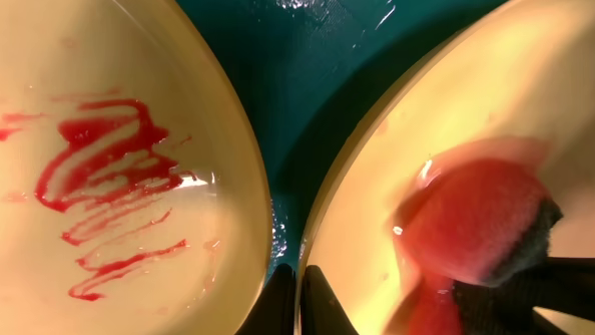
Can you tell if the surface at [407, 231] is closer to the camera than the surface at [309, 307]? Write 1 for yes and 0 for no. 0
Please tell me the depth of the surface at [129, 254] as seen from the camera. 10.6 cm
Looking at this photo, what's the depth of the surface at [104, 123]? 9.1 cm
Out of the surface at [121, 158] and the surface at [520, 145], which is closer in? the surface at [121, 158]
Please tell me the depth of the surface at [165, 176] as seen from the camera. 10.1 cm
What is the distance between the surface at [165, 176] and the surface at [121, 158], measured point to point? 1.3 cm
